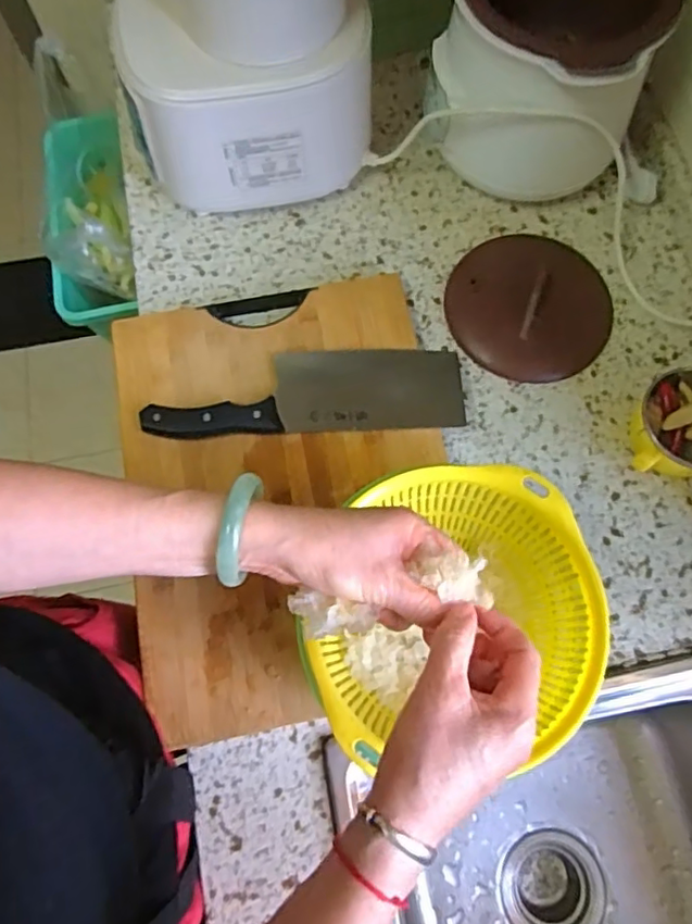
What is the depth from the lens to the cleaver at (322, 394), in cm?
60.2
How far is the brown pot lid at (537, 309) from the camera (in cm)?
65.2
